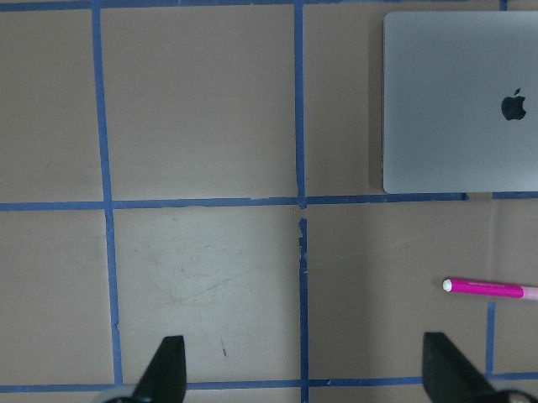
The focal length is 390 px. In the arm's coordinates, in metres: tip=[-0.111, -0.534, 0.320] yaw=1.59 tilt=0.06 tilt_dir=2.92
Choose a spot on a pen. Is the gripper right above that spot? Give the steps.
Pen: pixel (462, 285)
Going straight down, the gripper lands at: (279, 235)
Offset right in the image ≈ 0.228 m
Offset up in the image ≈ -0.067 m
Image right, in the arm's axes = (cos(yaw), sin(yaw)) = (cos(1.59), sin(1.59)) = (-0.019, 1.000)
Image up, in the arm's axes = (-sin(yaw), cos(yaw)) = (-1.000, -0.019)
Move = offset right · image right + offset up · image up = 0.228 · (-0.019, 1.000) + (-0.067) · (-1.000, -0.019) = (0.063, 0.229) m
Target = tip + move = (-0.111, -0.534) + (0.063, 0.229) = (-0.048, -0.305) m
Length of the move = √(0.063² + 0.229²) = 0.238 m
Lined up (within 0.02 m)? 0.238 ≥ 0.02, so no
